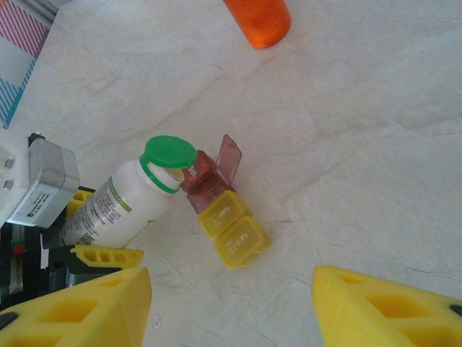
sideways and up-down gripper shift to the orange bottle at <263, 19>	Right 33 millimeters, up 86 millimeters.
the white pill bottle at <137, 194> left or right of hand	Left.
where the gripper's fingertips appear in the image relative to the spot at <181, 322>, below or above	Above.
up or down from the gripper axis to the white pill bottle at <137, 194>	Down.
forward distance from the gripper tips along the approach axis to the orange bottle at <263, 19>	248 millimeters.
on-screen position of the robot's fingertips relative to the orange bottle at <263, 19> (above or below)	Below.
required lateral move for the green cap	Left.
